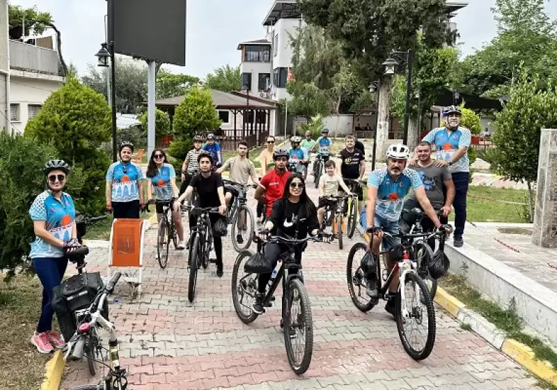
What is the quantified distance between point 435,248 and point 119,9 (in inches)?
407

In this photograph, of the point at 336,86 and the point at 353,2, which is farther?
the point at 336,86

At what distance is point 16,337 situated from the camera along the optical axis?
18.4 ft

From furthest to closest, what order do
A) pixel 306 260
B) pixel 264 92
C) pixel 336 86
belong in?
pixel 264 92 > pixel 336 86 > pixel 306 260

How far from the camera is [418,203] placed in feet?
24.4

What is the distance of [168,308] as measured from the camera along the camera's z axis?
6883mm

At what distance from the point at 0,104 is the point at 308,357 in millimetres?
14283

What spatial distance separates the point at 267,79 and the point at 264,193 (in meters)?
53.7

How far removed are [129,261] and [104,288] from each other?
2.79 m

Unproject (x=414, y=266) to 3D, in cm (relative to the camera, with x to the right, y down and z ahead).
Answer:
(139, 73, 576)

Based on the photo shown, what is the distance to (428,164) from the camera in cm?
752

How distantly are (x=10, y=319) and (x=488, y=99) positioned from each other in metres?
28.1

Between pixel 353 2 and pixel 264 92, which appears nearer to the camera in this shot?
pixel 353 2

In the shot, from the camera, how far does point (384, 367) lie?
540 cm

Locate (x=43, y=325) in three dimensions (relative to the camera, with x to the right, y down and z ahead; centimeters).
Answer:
(-225, 125, 541)

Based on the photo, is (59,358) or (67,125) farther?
(67,125)

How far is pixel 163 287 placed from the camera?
7.76 m

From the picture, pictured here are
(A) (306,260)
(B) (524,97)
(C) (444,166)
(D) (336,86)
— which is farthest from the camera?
(D) (336,86)

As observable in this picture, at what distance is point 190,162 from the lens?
1193cm

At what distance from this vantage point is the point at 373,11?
26.9m

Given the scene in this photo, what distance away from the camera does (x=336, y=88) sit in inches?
1859

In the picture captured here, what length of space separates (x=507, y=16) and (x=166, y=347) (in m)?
50.3

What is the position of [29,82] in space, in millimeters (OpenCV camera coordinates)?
(-8570, -3872, 19469)
